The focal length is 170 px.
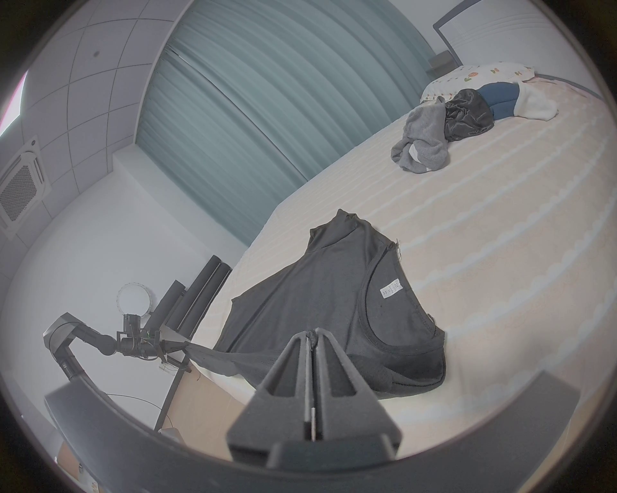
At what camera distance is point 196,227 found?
2.220 metres

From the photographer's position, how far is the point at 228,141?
1.541 metres

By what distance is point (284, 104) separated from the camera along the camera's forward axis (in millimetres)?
1201

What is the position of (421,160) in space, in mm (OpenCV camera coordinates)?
(279, -211, 333)

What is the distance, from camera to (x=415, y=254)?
9.20 inches

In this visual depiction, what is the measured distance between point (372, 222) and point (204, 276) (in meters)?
2.373

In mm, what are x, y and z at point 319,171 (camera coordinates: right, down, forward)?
(119, -768, 1603)

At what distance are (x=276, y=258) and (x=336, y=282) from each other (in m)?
0.372

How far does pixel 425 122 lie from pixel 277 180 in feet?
5.502

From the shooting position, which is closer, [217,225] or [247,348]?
[247,348]

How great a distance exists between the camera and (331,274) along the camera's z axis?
0.343 meters

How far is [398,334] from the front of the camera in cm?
17.4

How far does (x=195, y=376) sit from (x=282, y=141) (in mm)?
2745

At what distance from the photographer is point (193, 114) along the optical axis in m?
1.310

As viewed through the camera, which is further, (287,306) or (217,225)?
(217,225)

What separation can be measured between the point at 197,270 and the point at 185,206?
3.251ft

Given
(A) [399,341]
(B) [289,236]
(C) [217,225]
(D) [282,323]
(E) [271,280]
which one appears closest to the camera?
(A) [399,341]

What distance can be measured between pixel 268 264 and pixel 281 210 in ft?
2.375

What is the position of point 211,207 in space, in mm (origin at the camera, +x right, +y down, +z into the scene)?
(-1475, -595, 2292)

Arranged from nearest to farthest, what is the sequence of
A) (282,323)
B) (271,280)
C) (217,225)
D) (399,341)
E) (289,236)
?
(399,341) < (282,323) < (271,280) < (289,236) < (217,225)

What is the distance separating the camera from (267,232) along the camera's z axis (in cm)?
109.6

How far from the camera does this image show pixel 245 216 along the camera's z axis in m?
2.300
